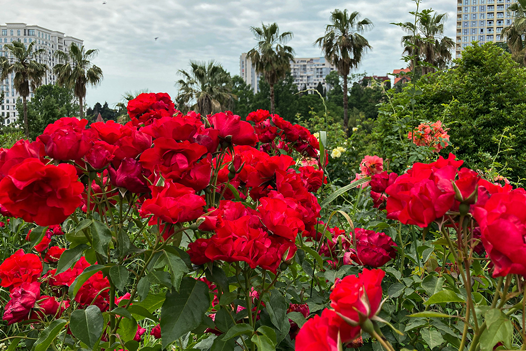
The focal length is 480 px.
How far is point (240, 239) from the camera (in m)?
0.58
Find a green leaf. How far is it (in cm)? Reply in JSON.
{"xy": [343, 191], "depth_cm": 83.1}
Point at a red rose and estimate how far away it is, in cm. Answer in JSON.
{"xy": [423, 192], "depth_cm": 55.1}
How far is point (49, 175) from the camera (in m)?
0.59
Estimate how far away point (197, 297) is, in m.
0.62
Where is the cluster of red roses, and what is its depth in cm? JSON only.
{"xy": [266, 219], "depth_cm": 61.6}
